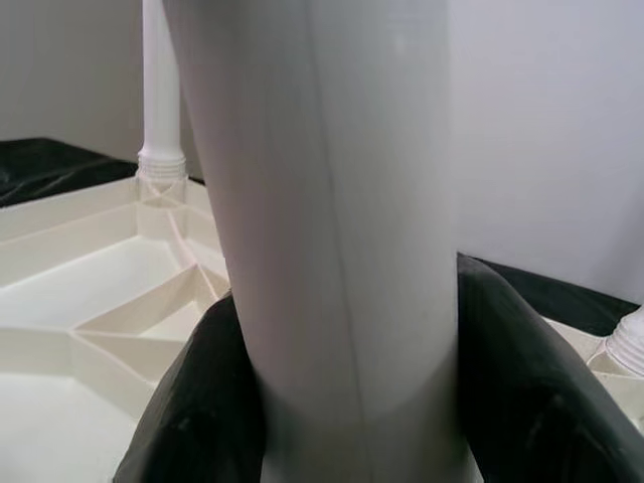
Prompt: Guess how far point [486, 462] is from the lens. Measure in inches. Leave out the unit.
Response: 2.4

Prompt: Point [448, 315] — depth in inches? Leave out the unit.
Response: 2.4

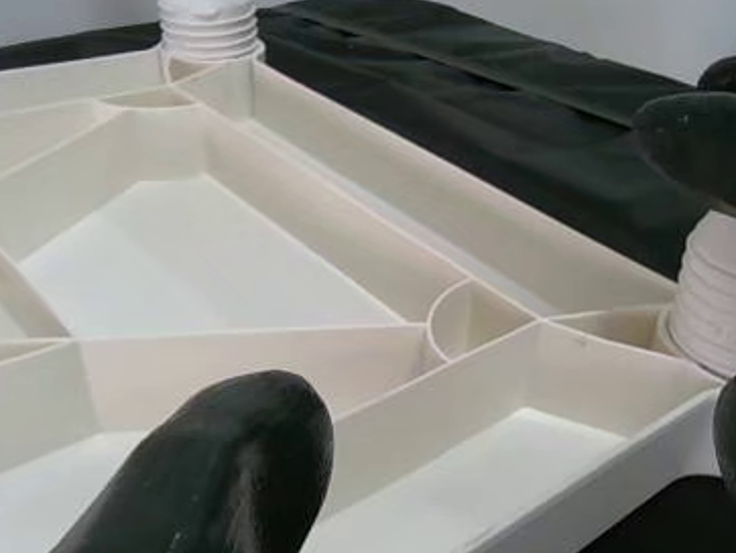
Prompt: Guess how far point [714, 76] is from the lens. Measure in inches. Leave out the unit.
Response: 8.9

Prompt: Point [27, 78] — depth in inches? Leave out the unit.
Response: 14.6

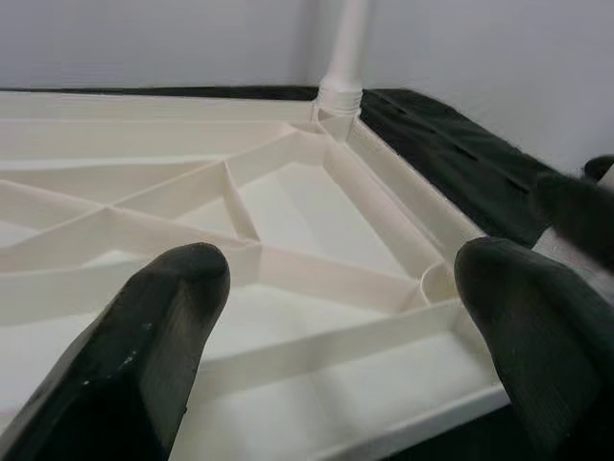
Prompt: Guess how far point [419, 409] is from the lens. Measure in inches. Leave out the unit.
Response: 6.9

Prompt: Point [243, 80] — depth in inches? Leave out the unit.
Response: 19.8

